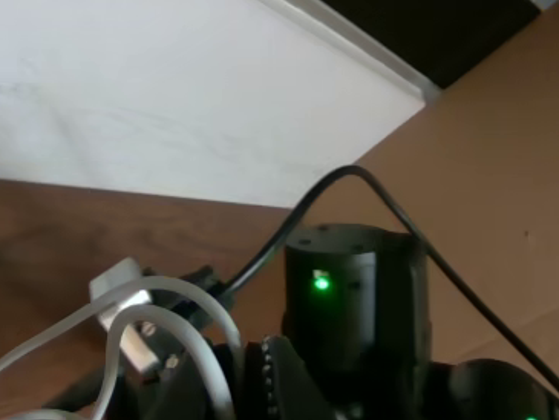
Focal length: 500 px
Pixel x=443, y=207 or pixel x=39, y=213: which one is farther away from the camera? Use a full sentence.
Seen from the camera, of pixel x=443, y=207 and pixel x=39, y=213 the further one is pixel x=443, y=207.
Give the depth of pixel x=383, y=315 relative to the camera. I need it in millimeters. Use a full sentence.
Along the camera's viewing axis, pixel x=383, y=315 is 232 mm out.
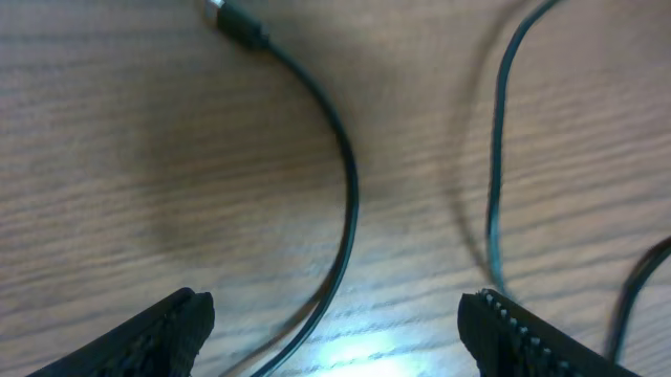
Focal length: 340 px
Give the depth of pixel x=420, y=201 relative to the camera. I need it in millimeters. Use a full sentence.
Along the camera's viewing axis, pixel x=420, y=201 is 169 mm out.
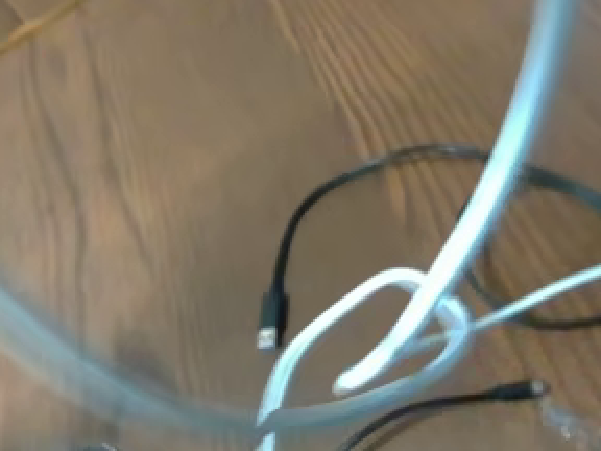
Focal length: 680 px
Give the depth of pixel x=46, y=443 relative to the camera. I need it in millimeters. Use a full sentence.
Along the camera's viewing axis, pixel x=46, y=443 is 478 mm out.
